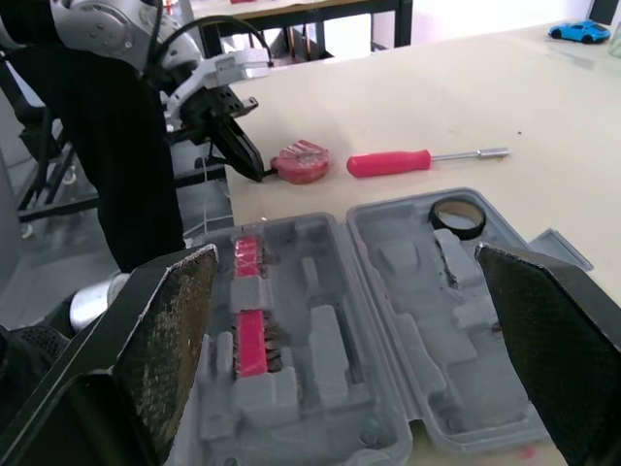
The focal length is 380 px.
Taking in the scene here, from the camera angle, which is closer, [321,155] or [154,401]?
[154,401]

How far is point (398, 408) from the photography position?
19.0cm

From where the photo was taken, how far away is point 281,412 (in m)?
0.204

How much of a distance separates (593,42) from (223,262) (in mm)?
727

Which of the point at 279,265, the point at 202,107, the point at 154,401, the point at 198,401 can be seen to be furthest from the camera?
the point at 202,107

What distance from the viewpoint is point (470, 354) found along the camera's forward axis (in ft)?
0.708

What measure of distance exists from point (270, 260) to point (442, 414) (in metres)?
0.164

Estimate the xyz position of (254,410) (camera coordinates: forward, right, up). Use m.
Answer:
(0.205, -0.030, -0.095)

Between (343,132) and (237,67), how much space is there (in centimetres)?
16.1

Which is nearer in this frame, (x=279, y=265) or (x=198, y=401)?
(x=198, y=401)

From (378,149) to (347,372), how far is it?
27.8 cm

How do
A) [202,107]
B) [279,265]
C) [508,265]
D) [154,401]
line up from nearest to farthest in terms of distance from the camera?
[154,401] → [508,265] → [279,265] → [202,107]

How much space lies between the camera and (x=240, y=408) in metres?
0.208

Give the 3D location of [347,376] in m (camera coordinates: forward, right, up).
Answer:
(0.214, 0.022, -0.081)

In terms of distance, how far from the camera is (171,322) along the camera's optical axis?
70 mm

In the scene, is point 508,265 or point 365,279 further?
point 365,279

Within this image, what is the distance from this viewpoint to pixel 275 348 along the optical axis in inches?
9.34

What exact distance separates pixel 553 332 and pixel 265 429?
174mm

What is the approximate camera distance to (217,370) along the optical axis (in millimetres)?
228

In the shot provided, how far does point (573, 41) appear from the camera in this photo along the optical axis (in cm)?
66.7

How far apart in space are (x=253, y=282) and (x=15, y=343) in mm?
178

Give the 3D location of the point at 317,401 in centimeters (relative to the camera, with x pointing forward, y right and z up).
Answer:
(20.9, 0.5, -9.3)

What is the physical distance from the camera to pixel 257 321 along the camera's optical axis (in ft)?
0.806
